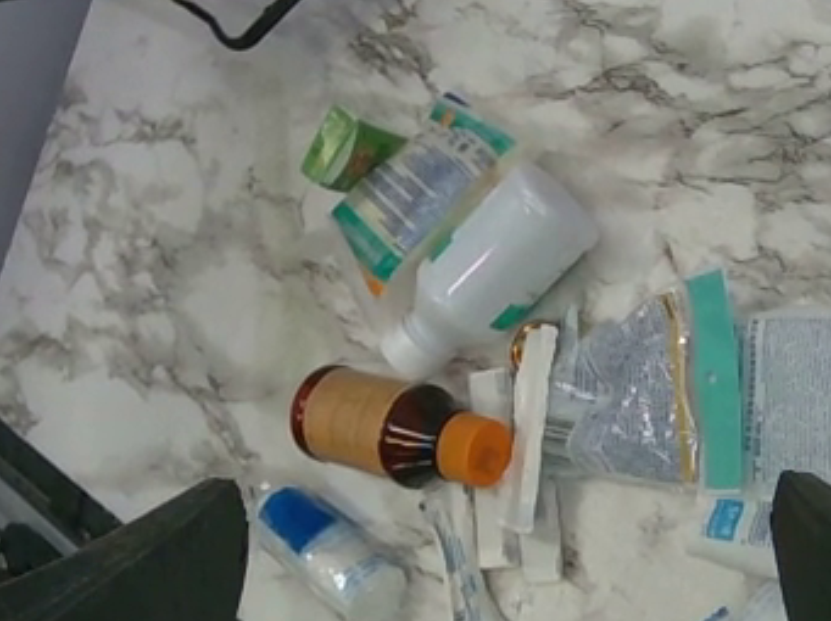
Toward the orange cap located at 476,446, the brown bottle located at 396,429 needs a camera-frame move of 34 millimetres right, 6 millimetres down and 12 millimetres back.
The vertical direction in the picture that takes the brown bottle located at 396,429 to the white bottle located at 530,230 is up.
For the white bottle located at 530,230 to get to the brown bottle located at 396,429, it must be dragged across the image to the left.
